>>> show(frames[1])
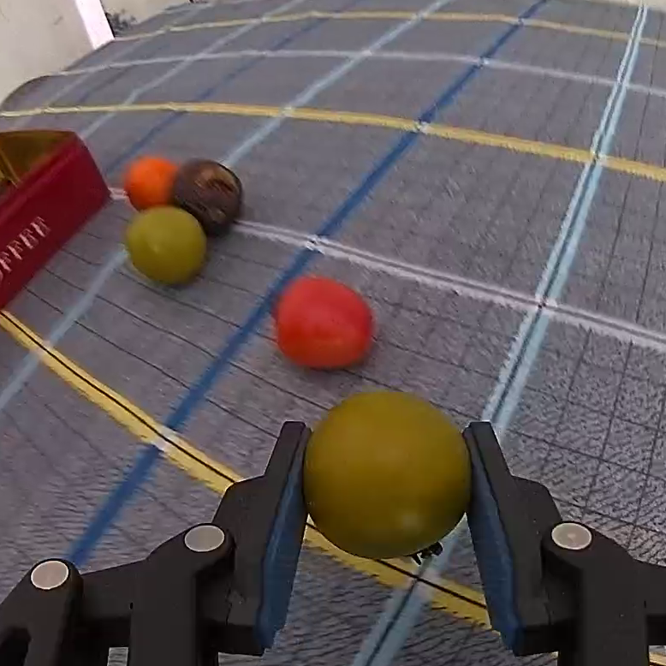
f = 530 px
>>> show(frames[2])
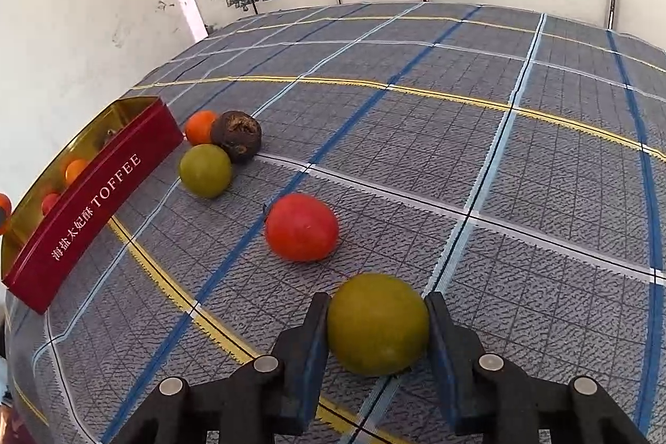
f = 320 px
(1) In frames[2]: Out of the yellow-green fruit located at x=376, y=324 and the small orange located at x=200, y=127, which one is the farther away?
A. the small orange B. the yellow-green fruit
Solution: A
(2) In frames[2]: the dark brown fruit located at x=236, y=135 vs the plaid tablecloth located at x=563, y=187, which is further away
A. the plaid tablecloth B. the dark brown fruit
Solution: B
